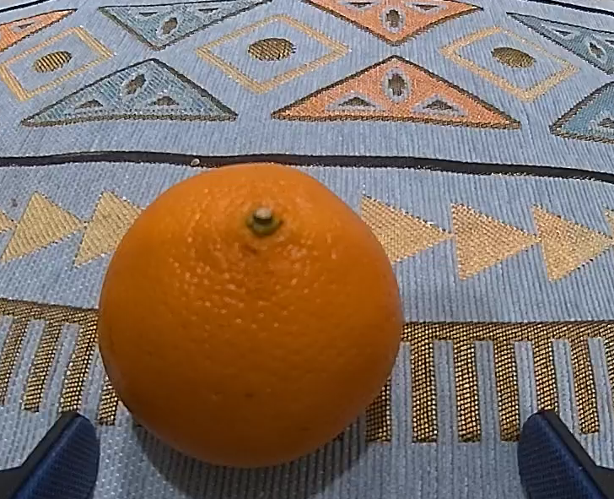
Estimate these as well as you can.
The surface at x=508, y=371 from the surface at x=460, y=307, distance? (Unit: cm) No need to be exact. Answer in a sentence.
The vector from the surface at x=508, y=371 to the surface at x=460, y=307 has a length of 2 cm.
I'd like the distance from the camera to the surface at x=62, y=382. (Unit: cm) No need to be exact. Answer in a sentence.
Seen from the camera, the surface at x=62, y=382 lies at a depth of 12 cm.
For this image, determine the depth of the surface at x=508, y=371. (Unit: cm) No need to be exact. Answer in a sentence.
Relative to the camera, the surface at x=508, y=371 sits at a depth of 12 cm.
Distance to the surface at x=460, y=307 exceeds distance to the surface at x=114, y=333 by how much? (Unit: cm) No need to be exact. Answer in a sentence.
Measured from the camera, the surface at x=460, y=307 sits behind the surface at x=114, y=333 by 5 cm.
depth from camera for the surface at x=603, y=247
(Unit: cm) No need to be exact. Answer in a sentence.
The estimated depth of the surface at x=603, y=247 from the camera is 14 cm.
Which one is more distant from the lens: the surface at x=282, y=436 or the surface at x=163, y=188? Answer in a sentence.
For the surface at x=282, y=436 versus the surface at x=163, y=188, the deeper object is the surface at x=163, y=188.
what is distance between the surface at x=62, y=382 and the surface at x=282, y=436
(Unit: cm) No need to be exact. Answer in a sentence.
From the surface at x=62, y=382 to the surface at x=282, y=436 it is 7 cm.
